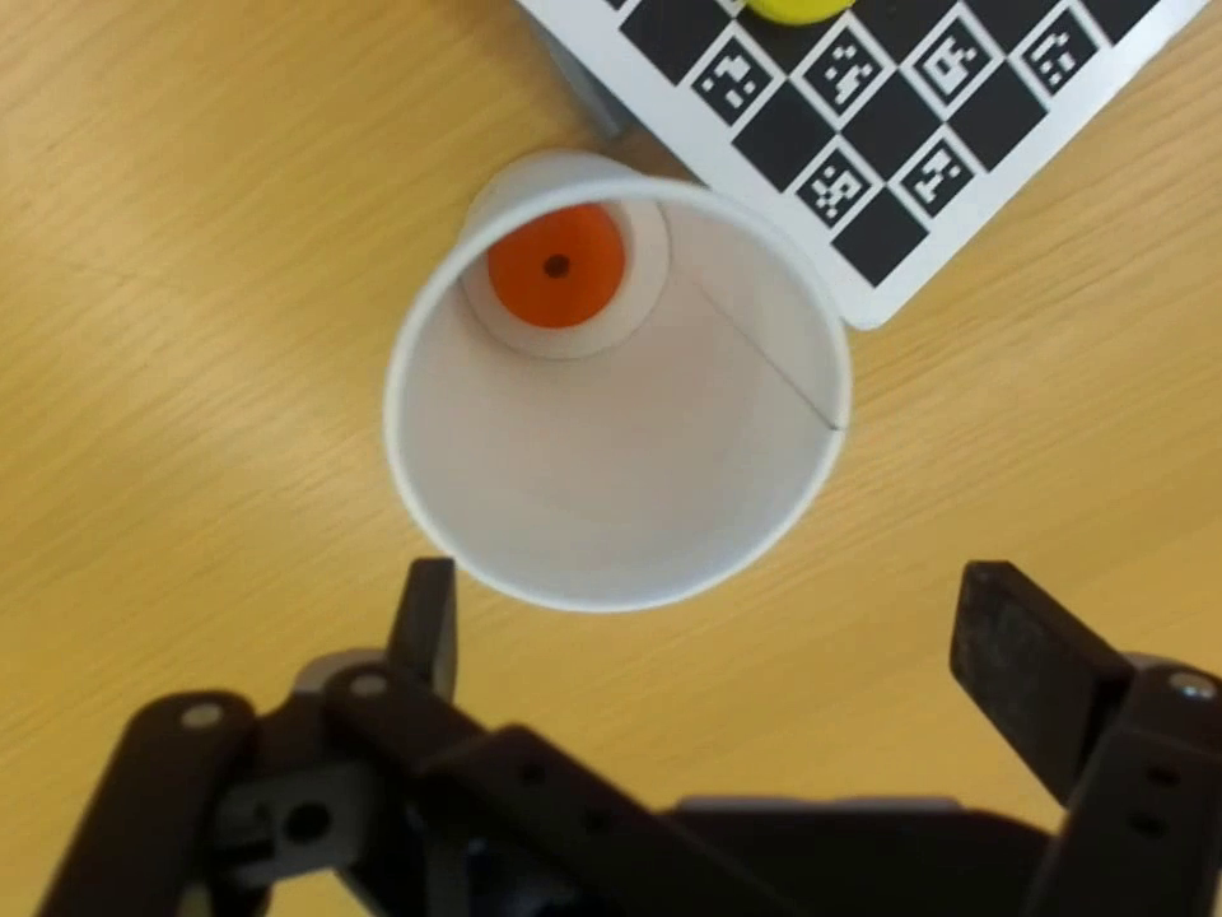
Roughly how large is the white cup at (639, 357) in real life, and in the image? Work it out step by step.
Physical span ~ 8.6 cm
Edge pixels: (498, 590), (735, 201)
Span in pixels = sqrt((735 - 498)**2 + (590 - 201)**2) = 456 px
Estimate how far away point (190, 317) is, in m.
0.272
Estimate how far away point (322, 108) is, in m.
0.246
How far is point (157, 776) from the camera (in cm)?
9.7
